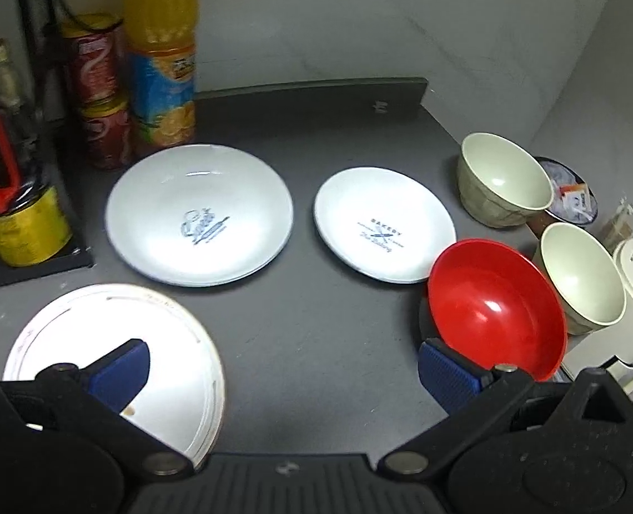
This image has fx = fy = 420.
Tell me how far it is between the rimmed plate at pixel (172, 334) and the counter at pixel (334, 317).
a. 7.9cm
b. 16.2cm
Answer: b. 16.2cm
Is the counter at pixel (334, 317) at a shallower depth than the rimmed plate at pixel (172, 334)?
a. Yes
b. No
Answer: b. No
Any idea how far the red bowl at pixel (495, 312) is from the spot at pixel (460, 86)?
a. 11.3cm
b. 23.9cm
c. 50.5cm
d. 107.0cm
Answer: c. 50.5cm
Find the depth of the red bowl at pixel (495, 312).
a. 79.6cm
b. 22.2cm
c. 42.0cm
Answer: c. 42.0cm
